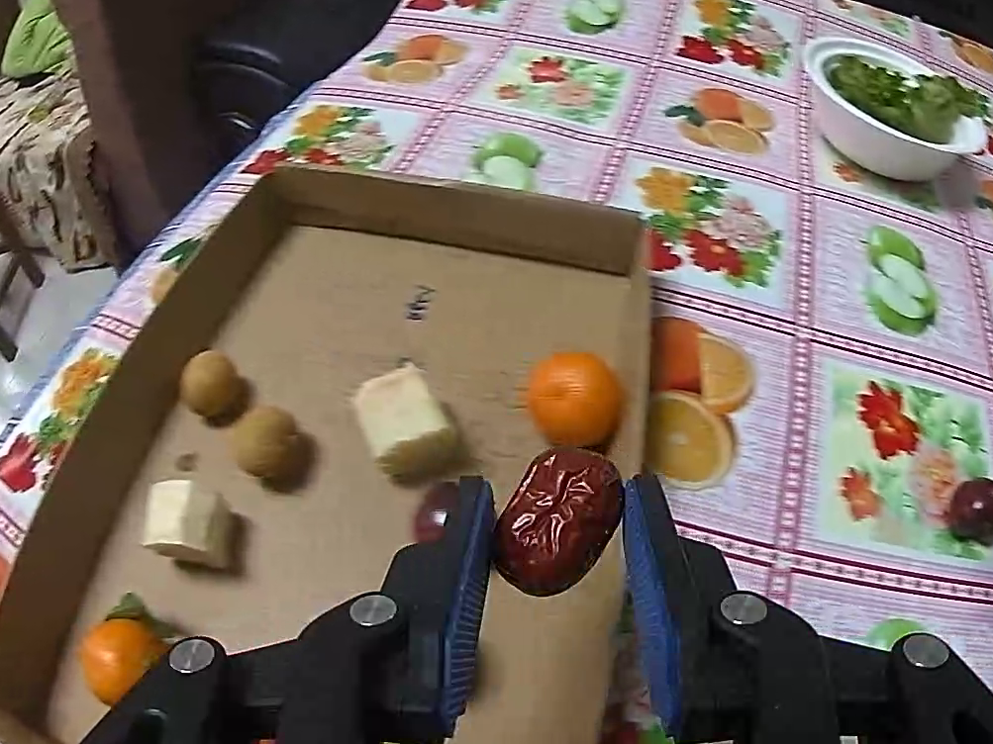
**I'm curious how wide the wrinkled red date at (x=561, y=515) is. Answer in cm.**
2.1 cm

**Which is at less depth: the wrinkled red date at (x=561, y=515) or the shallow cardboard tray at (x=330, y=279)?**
the wrinkled red date

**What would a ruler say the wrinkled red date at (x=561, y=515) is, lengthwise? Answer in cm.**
3.1 cm

